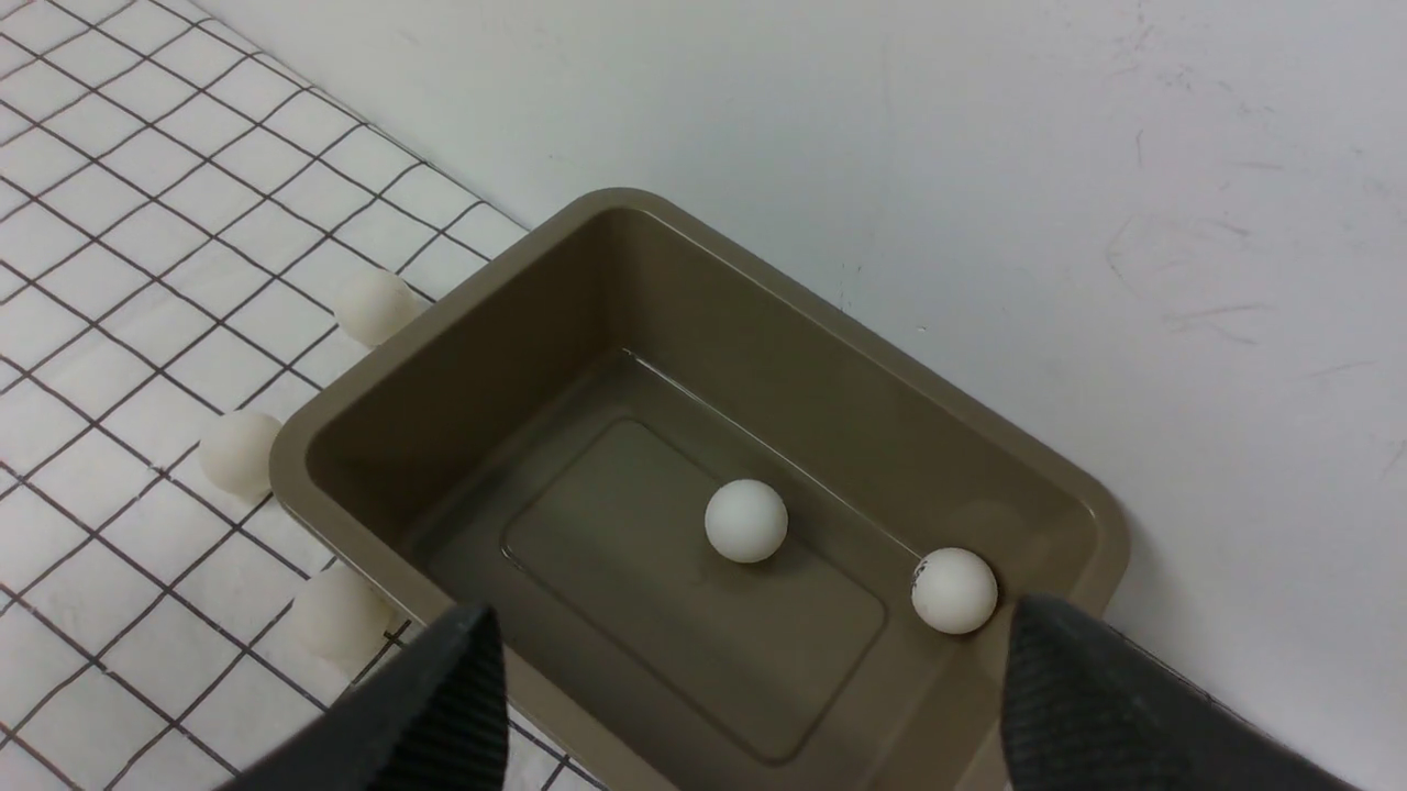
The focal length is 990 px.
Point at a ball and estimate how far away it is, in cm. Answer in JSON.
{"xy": [744, 517], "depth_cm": 47.3}
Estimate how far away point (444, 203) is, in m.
0.610
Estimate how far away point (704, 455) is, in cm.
53.0
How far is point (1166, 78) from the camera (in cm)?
31.5
